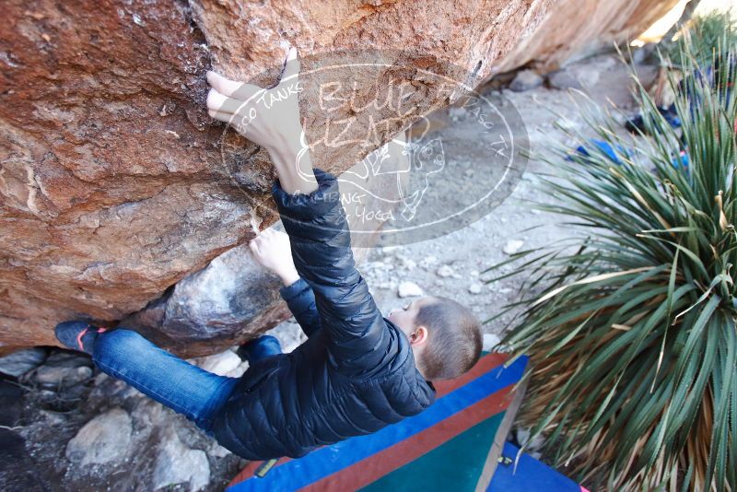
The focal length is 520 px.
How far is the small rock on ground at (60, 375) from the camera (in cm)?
230.3
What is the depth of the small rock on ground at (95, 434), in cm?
209.0
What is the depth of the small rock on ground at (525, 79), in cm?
574.6
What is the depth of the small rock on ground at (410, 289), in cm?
298.8
